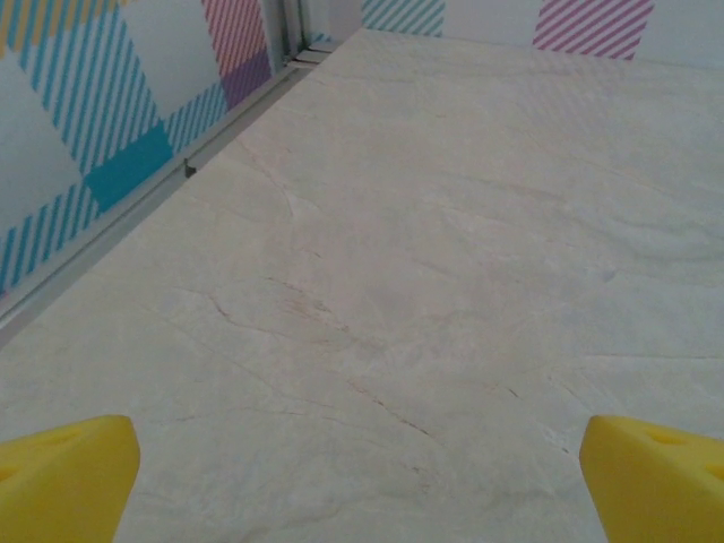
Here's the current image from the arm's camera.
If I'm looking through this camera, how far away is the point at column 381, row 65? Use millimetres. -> 404 millimetres.
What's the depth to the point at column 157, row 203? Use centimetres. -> 29 centimetres.
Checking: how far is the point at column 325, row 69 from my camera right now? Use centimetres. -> 40 centimetres.
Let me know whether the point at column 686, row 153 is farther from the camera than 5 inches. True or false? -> True.
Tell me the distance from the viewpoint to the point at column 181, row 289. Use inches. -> 9 inches.
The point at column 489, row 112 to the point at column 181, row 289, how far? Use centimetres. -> 26 centimetres.
